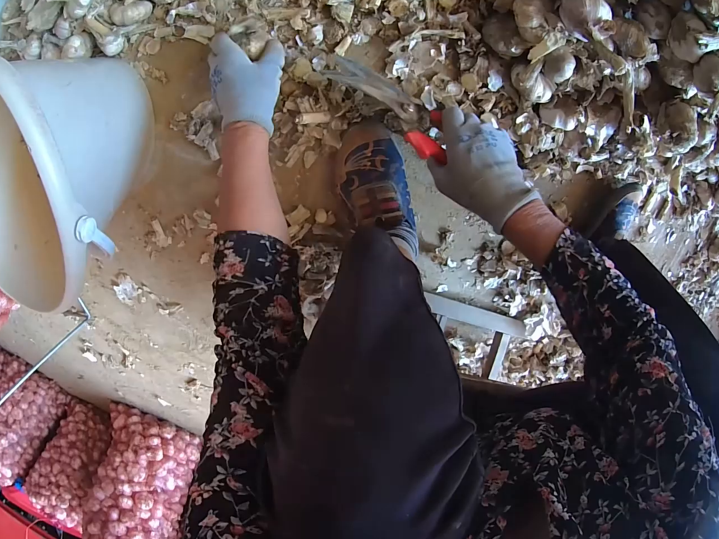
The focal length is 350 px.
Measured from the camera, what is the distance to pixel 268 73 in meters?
0.311

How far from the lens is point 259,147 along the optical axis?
0.309 m

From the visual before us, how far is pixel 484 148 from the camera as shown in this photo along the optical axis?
31.4cm

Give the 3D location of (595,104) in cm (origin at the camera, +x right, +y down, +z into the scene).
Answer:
(31.2, -20.5, 32.8)

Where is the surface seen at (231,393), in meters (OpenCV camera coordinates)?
(-0.091, 0.092, 0.228)

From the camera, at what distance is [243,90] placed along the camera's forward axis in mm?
306

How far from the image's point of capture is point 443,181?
347 mm

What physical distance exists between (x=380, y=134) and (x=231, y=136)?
0.616 ft

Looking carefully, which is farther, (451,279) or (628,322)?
(451,279)

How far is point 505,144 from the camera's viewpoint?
0.331 meters

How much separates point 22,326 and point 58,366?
244 mm

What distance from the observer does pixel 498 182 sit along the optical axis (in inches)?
12.18

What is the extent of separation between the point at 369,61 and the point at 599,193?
0.414 metres

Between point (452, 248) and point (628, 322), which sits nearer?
point (628, 322)

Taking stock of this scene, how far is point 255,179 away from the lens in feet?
1.010

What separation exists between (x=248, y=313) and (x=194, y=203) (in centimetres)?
30.0

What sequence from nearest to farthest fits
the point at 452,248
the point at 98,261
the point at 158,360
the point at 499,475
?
the point at 499,475, the point at 452,248, the point at 98,261, the point at 158,360

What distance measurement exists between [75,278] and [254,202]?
0.209 meters

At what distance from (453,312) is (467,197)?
11.89 inches

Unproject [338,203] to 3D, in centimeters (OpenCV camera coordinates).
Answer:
(-3.0, -9.7, 50.4)

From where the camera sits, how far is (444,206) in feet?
1.628

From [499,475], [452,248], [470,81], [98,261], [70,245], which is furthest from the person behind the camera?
[98,261]
